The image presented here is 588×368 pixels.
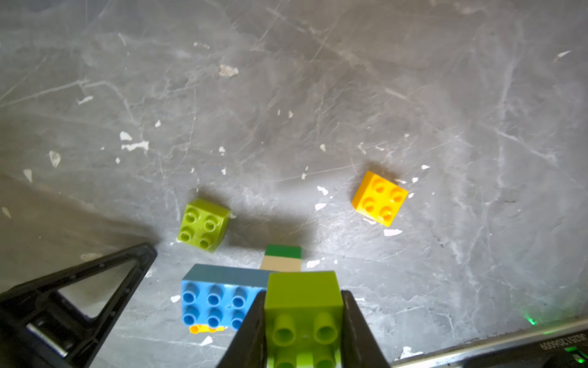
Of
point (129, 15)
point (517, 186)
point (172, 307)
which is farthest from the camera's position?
point (172, 307)

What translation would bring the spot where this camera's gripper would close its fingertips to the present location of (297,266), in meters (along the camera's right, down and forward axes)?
(-0.004, 0.011, 0.072)

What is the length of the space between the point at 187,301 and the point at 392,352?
0.703 ft

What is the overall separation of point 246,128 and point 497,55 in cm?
21.3

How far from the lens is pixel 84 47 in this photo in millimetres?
164

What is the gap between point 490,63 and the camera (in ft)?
0.551

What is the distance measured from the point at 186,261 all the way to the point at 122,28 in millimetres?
191

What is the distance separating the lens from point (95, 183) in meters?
0.185

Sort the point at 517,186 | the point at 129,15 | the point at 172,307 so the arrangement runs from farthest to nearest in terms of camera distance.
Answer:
the point at 172,307, the point at 517,186, the point at 129,15

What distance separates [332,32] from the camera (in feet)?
0.535

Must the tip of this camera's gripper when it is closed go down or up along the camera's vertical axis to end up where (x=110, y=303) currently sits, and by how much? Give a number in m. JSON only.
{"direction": "down", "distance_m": 0.030}

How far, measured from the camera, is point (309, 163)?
0.598ft

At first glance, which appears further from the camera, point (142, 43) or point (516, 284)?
point (516, 284)

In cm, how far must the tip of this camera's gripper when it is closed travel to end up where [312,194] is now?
10.2

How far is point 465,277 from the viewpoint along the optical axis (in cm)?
20.3

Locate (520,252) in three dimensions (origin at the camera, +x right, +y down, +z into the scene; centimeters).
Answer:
(21.3, 6.1, 19.9)

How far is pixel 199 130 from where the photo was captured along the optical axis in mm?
176

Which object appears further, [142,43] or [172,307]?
[172,307]

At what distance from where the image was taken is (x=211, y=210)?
17.5 centimetres

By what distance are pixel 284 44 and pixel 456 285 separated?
263 mm

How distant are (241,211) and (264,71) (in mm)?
114

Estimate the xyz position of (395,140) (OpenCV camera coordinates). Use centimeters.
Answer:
(8.2, -3.6, 17.9)

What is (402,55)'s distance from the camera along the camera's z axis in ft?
0.546

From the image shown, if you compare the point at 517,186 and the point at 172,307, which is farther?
the point at 172,307

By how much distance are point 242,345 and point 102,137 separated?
0.685ft

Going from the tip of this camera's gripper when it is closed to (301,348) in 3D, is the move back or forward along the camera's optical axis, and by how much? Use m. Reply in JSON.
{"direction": "back", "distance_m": 0.018}

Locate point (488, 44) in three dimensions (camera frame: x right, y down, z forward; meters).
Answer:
(0.151, -0.105, 0.165)
